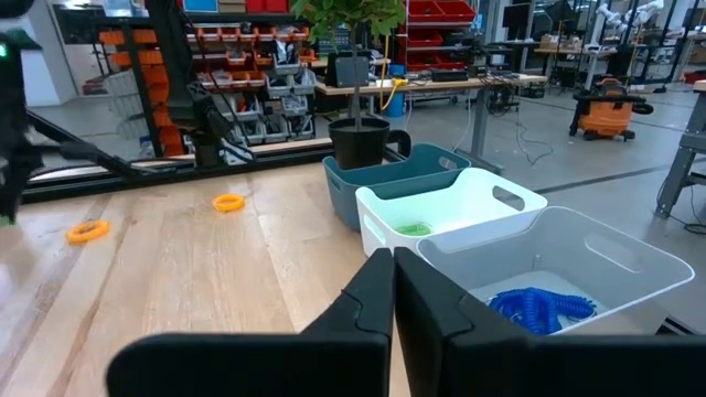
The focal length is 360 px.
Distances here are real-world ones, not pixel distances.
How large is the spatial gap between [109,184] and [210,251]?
1.109ft

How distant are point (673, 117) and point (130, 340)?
5934 mm

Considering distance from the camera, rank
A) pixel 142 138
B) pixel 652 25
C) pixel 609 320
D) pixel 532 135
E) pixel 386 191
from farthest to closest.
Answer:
1. pixel 652 25
2. pixel 532 135
3. pixel 142 138
4. pixel 386 191
5. pixel 609 320

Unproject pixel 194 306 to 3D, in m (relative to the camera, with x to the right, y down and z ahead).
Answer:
(-0.168, 0.110, 0.372)

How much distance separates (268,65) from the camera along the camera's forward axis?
2.189 meters

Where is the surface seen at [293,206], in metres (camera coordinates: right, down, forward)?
(-0.099, 0.010, 0.586)

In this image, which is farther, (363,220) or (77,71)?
(77,71)

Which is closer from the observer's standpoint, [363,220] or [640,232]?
[363,220]

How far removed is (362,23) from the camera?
61.6cm

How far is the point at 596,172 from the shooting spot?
9.413 feet

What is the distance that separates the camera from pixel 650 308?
273 mm

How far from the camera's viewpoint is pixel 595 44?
4.962 meters

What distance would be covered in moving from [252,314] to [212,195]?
33.4cm

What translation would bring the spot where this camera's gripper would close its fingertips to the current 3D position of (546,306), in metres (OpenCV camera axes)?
(0.162, 0.076, 0.210)

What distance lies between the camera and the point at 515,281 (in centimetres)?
39.1

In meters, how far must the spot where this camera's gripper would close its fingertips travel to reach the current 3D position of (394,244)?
0.247

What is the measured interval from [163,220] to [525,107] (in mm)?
5295

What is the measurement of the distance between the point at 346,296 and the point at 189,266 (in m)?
0.423

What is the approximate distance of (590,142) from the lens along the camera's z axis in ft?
11.780

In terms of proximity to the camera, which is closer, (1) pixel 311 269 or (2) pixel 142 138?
(1) pixel 311 269

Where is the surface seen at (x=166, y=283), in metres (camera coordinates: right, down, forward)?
(-0.217, 0.096, 0.408)

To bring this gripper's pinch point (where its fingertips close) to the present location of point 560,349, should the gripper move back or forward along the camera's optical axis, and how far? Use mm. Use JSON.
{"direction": "back", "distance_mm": 74}

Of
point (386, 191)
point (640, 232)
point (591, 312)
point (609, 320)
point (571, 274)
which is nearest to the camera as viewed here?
point (609, 320)

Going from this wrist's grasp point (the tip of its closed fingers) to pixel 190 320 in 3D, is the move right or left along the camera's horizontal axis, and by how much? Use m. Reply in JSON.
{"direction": "left", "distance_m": 0.174}

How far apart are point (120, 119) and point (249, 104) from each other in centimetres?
102.8

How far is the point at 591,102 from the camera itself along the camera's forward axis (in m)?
3.546

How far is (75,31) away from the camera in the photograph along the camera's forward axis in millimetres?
4111
